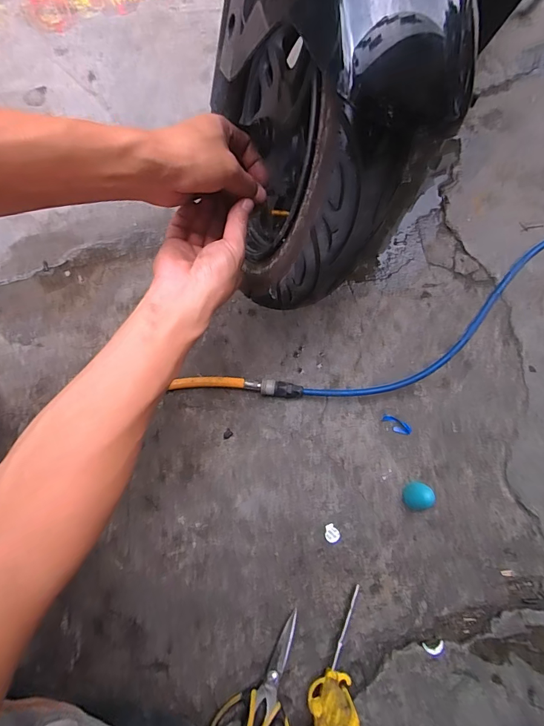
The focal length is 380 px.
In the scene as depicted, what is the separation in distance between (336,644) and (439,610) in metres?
0.16

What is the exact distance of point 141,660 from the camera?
482mm

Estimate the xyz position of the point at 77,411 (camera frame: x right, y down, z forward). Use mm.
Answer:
(-151, 37, 296)

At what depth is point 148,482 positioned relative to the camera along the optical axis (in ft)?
1.82

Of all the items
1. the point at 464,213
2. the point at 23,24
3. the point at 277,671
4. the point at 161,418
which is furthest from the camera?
the point at 23,24

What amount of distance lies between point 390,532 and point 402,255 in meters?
0.48

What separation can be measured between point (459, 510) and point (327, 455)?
215mm

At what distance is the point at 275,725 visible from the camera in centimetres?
47.5

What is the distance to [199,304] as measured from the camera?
349 mm

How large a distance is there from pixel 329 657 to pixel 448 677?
165 millimetres

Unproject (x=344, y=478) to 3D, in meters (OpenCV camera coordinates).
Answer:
(0.110, 0.175, 0.580)

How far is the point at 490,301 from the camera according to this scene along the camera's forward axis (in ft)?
1.86

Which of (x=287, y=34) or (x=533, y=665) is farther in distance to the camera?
(x=533, y=665)

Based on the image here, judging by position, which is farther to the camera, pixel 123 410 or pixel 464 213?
pixel 464 213

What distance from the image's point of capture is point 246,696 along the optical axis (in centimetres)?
48.0

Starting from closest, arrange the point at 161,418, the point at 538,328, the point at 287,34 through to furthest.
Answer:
the point at 287,34 < the point at 161,418 < the point at 538,328

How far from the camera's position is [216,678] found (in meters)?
0.48

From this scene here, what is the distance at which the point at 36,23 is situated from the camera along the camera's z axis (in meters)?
0.83

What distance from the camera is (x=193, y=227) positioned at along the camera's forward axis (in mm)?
412

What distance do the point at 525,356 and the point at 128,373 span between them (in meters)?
0.66

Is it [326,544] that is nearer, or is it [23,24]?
[326,544]

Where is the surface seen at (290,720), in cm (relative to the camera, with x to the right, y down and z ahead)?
(2.4, 44.9, 48.2)

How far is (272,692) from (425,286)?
0.66m
